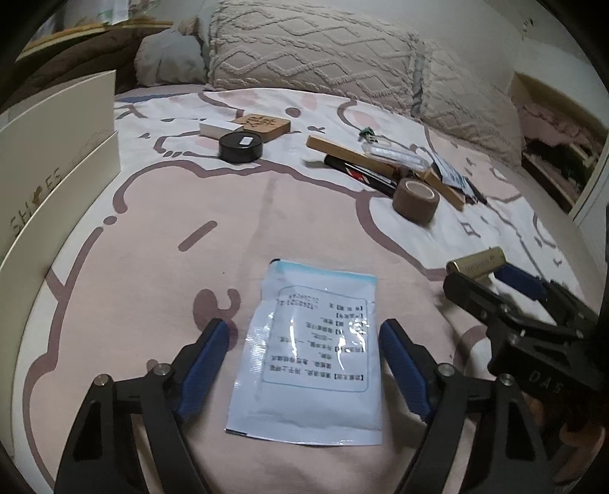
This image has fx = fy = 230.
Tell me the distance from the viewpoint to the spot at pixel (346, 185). Approximately 207 mm.
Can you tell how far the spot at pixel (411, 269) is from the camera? Approximately 149 mm.
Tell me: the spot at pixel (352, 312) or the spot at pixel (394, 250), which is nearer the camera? The spot at pixel (352, 312).
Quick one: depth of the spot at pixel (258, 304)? Approximately 120 mm.
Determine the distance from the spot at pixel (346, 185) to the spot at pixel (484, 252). Approximately 135 mm.
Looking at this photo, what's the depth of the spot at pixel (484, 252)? Approximately 138 mm.
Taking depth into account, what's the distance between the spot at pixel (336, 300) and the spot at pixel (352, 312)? Approximately 11 mm.
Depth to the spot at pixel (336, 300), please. Approximately 125 mm.
